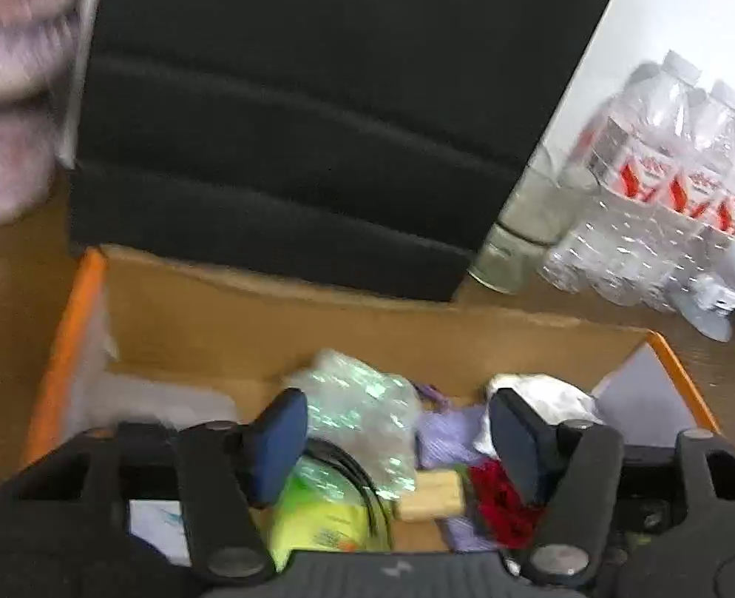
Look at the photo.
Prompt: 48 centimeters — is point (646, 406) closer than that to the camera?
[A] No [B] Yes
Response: [B]

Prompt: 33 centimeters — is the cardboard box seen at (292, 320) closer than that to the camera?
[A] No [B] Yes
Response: [B]

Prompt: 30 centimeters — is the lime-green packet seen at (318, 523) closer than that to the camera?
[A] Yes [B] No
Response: [A]

